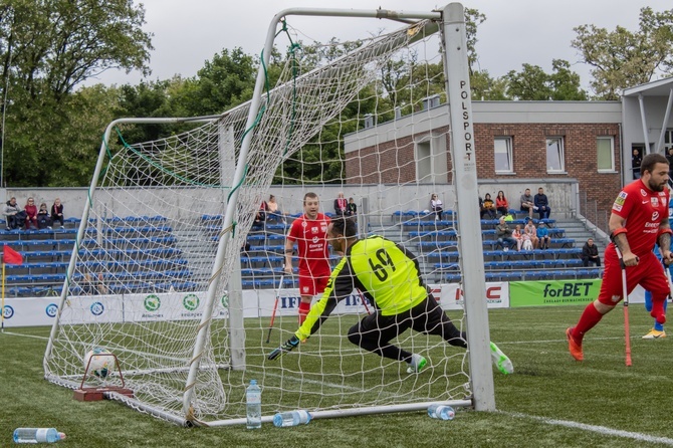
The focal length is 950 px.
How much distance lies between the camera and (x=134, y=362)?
11.2m

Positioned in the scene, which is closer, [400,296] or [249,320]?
[400,296]

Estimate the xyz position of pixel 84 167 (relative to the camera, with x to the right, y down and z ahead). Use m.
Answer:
(-11.25, -2.54, 42.47)

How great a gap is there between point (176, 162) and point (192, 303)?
160 centimetres

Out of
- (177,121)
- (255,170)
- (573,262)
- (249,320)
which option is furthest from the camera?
(573,262)

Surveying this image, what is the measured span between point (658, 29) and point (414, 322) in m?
57.3

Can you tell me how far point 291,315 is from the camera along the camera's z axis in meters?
20.9

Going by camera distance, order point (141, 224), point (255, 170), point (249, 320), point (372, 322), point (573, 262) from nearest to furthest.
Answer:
1. point (255, 170)
2. point (372, 322)
3. point (141, 224)
4. point (249, 320)
5. point (573, 262)

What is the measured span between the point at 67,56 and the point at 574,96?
34.9m

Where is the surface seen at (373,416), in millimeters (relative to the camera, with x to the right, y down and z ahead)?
(249, 1304, 6438)

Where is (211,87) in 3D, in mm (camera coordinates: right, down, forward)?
(-7449, -8107, 56562)

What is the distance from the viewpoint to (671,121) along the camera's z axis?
3906 centimetres

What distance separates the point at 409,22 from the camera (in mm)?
6816

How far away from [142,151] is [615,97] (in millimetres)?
53434

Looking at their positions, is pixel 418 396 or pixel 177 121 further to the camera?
pixel 177 121

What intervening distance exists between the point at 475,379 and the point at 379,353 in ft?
6.95

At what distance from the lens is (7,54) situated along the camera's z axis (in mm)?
40531

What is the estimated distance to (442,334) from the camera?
8164 mm

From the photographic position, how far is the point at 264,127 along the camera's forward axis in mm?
7184

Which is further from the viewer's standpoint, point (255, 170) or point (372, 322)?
point (372, 322)

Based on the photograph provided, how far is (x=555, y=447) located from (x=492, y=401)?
4.94 ft

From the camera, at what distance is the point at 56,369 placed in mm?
10289

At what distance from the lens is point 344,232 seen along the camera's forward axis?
8.44 metres
